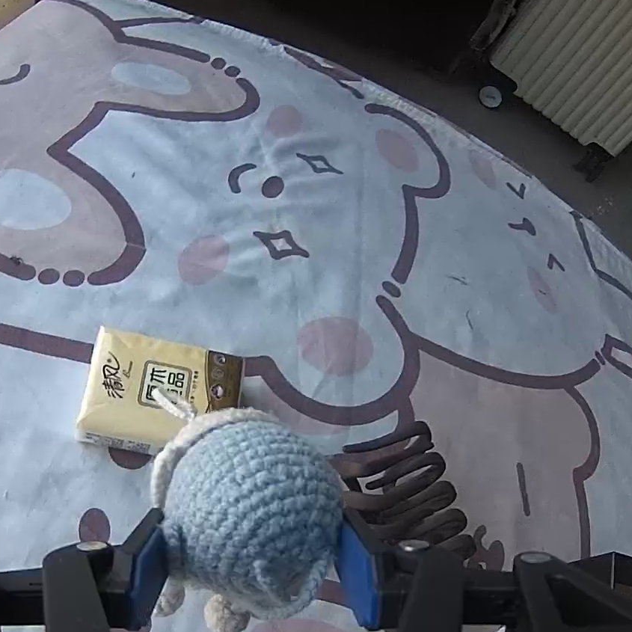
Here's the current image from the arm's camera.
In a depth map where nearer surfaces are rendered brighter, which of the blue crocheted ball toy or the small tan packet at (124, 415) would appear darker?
the small tan packet

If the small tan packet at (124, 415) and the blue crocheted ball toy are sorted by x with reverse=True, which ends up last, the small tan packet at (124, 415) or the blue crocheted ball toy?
the small tan packet

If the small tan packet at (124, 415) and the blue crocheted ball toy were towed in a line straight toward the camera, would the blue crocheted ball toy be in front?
yes

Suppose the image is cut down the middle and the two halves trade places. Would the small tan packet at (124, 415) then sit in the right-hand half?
yes

